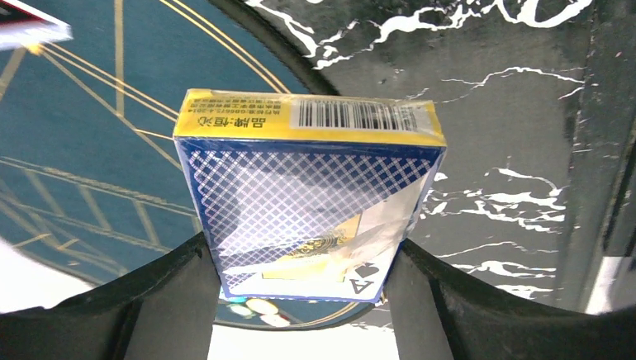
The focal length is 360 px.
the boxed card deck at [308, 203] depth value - 3.9 inches.
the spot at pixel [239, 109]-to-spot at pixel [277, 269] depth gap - 1.5 inches.
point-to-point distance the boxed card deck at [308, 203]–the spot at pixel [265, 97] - 1.2 inches.
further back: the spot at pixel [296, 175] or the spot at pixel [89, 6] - The spot at pixel [89, 6].
